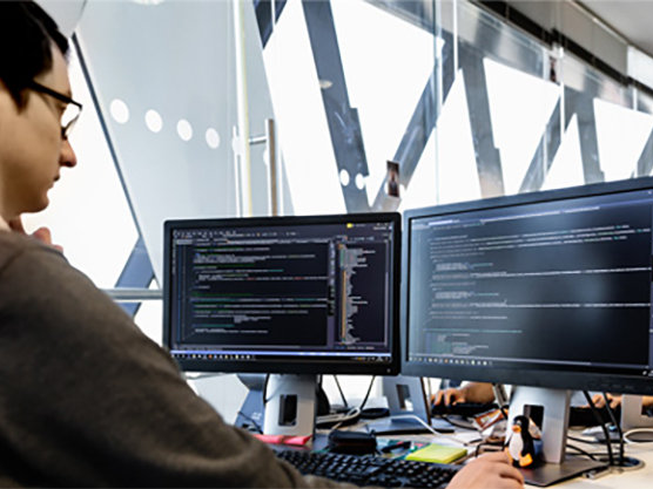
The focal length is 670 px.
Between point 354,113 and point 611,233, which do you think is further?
point 354,113

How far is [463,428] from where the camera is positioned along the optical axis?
5.42ft

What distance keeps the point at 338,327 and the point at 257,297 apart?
20 cm

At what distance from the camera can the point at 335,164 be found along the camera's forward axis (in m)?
3.40

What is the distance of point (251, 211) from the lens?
9.19 feet

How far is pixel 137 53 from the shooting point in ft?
8.06

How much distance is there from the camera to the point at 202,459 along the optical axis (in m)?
0.60

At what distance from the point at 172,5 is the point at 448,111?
6.72 feet

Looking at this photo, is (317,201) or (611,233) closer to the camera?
(611,233)

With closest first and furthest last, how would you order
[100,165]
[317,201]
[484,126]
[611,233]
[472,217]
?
1. [611,233]
2. [472,217]
3. [100,165]
4. [317,201]
5. [484,126]

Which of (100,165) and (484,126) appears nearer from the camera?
(100,165)

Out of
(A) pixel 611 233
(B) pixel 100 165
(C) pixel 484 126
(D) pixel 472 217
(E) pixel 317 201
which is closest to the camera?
(A) pixel 611 233

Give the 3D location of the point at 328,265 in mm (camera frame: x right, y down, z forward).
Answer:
(5, 47, 1490)

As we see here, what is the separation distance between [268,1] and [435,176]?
1.50 m

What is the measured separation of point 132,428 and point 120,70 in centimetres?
205

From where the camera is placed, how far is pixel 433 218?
1.45 meters

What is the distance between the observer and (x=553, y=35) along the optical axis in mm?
4898

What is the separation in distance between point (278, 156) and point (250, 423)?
163 centimetres

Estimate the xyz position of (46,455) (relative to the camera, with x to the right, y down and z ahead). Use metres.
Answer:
(-0.24, 0.18, 0.58)

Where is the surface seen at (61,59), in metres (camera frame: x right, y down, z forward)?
(-0.31, -0.22, 0.81)

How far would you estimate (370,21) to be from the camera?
365cm

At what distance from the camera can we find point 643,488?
1.09m

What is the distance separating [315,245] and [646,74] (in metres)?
5.92
